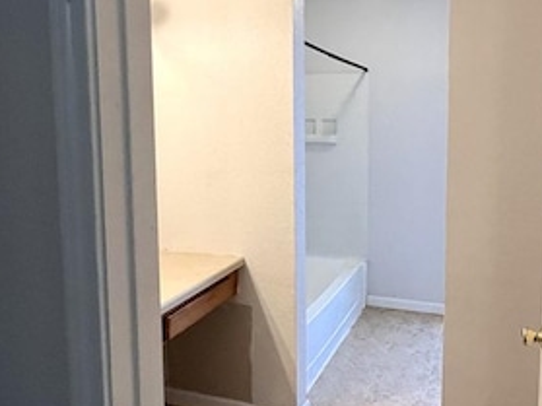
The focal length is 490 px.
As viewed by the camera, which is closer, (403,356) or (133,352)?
(133,352)

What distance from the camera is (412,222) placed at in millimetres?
3667

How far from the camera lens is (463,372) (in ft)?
6.48

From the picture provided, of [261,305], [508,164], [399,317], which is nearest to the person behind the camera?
[508,164]

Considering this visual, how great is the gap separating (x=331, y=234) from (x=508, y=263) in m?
2.19

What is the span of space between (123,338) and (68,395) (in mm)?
104

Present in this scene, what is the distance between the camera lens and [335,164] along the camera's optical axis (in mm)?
3879

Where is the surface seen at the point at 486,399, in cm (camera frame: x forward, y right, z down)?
(195, 89, 79)

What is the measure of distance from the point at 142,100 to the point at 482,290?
1600mm

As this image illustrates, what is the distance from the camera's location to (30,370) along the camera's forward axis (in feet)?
2.74

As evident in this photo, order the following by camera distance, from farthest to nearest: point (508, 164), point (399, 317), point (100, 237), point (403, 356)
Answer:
point (399, 317) → point (403, 356) → point (508, 164) → point (100, 237)

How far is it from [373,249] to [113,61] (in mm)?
3317

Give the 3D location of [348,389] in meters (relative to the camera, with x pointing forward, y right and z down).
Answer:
(2.72, 0.45, 1.00)

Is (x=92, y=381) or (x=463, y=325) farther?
(x=463, y=325)

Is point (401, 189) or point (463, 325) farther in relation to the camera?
point (401, 189)

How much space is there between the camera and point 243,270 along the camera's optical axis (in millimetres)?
2398

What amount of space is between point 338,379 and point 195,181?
138cm

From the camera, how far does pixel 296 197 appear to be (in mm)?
2239

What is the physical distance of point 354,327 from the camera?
3509 mm

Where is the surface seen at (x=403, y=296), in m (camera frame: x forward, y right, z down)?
(3.78, 1.06, 0.71)

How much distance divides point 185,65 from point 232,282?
103 cm

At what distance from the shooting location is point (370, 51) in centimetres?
362

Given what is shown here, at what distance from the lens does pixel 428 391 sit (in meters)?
2.63
